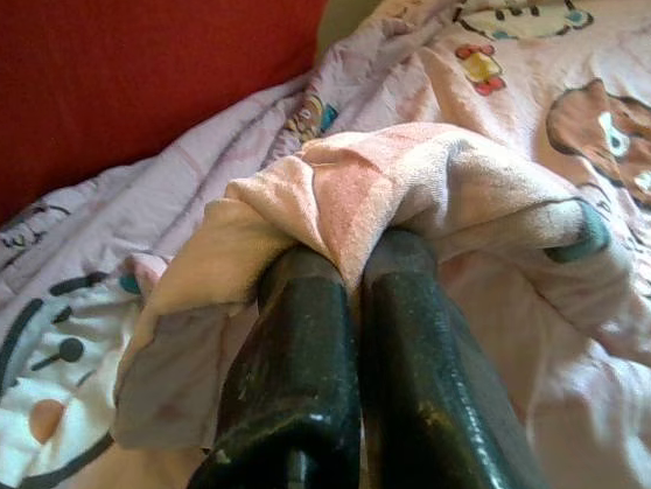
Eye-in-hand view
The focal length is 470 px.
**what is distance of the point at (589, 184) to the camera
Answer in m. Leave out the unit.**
0.477

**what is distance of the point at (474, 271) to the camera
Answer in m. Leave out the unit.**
0.134

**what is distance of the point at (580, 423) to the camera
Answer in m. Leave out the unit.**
0.289

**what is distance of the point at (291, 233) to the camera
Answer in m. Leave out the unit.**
0.086

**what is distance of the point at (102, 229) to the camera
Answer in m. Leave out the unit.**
0.419

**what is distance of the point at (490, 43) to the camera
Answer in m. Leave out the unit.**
0.701

